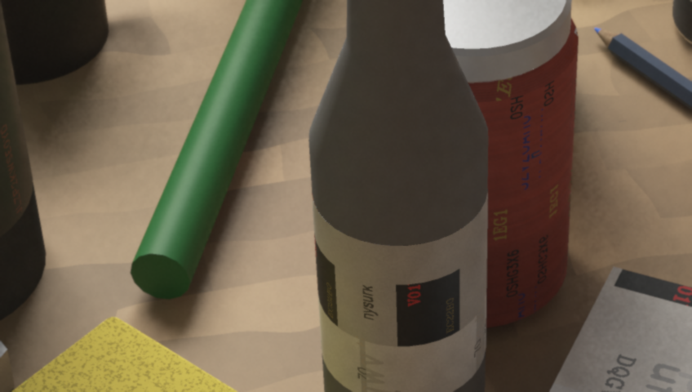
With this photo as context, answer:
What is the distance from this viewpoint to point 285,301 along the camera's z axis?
80.0 centimetres

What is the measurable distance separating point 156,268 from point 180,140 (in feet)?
0.343

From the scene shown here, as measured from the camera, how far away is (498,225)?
0.742 m

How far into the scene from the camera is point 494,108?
70.6 cm

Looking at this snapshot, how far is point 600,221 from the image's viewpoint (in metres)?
0.830

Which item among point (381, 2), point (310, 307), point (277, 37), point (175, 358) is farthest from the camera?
point (277, 37)

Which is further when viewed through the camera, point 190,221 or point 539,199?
point 190,221

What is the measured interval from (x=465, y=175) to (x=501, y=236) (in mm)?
107

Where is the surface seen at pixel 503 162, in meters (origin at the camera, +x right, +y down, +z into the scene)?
(0.058, -0.012, 0.723)

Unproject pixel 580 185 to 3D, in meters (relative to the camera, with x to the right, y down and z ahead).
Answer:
(0.101, -0.004, 0.849)

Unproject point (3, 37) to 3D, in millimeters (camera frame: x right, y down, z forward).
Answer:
(-129, -60, 746)

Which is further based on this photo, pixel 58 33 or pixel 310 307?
pixel 58 33

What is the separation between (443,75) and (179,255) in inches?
7.78

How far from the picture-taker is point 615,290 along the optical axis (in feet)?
2.471

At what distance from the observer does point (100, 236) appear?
2.739 feet

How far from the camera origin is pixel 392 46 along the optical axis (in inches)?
24.28

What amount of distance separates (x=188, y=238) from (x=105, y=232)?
0.054m

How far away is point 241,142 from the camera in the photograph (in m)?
0.854

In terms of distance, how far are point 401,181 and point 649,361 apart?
144mm

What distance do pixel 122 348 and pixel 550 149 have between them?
6.85 inches

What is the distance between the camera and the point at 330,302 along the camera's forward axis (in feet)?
2.251

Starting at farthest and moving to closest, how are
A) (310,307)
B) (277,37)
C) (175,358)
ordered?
(277,37) → (310,307) → (175,358)

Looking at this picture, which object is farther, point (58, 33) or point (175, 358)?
point (58, 33)
